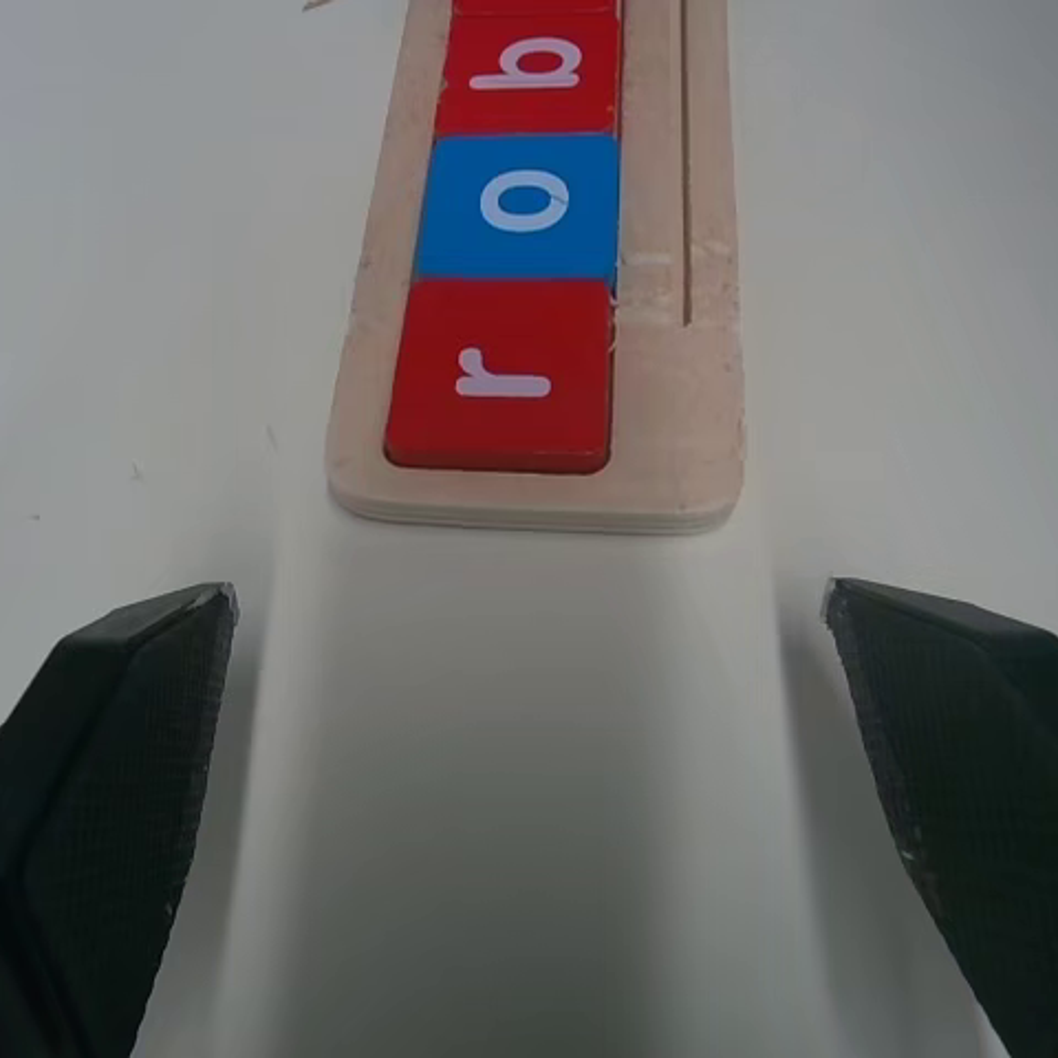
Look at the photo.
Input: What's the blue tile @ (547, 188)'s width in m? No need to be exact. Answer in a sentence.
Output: To fit around the blue tile @ (547, 188), the fingers should spread 0.03 m.
